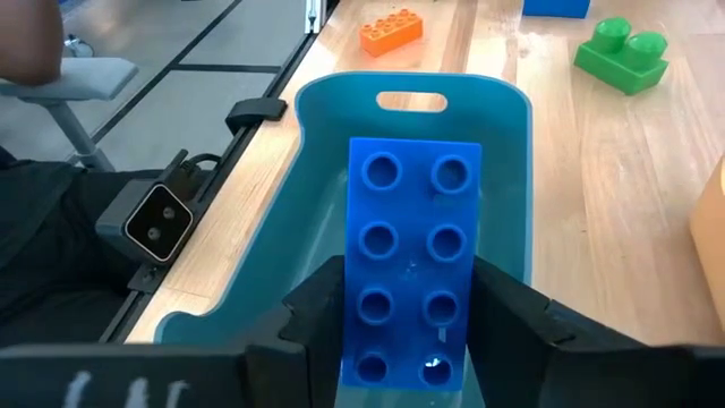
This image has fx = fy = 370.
### What's the overall length of the green block near (623, 60) in centimetres? No need to be exact.
Estimated 6 cm.

### Where along the depth axis is the orange block near (397, 30), counting from the camera in centimetres? No need to be exact.
The orange block near (397, 30) sits about 38 cm away.

### What's the distance from my viewpoint to the green block near (623, 60) in centimetres? No need to be exact.
29 cm.

